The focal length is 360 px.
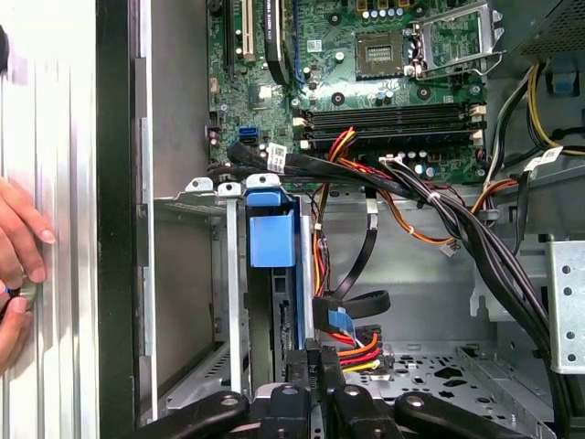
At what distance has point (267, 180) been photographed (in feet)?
0.611

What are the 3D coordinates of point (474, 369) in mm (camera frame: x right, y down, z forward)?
(138, 109, 268)

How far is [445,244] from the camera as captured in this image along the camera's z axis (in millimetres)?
322

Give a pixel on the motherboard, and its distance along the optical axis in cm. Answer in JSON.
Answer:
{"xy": [366, 54], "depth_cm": 32.2}

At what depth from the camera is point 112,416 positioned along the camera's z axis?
0.574 feet

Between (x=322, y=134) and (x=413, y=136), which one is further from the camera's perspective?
(x=322, y=134)

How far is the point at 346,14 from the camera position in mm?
327

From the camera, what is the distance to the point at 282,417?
0.313ft

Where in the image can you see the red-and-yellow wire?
[366, 356]

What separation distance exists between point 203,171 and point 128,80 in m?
0.139

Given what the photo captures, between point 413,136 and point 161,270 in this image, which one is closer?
point 161,270

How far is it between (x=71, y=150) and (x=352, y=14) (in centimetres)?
31.0

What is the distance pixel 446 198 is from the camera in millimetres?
253

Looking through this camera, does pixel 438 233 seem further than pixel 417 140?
Yes

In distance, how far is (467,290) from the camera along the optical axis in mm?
323

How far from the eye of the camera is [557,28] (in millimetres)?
247

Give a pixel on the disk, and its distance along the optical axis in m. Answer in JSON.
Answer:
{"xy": [271, 229], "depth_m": 0.186}

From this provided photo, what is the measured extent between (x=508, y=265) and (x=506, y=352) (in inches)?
4.43

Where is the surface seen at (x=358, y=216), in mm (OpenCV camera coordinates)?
(63, -6, 335)

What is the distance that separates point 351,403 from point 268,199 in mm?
108
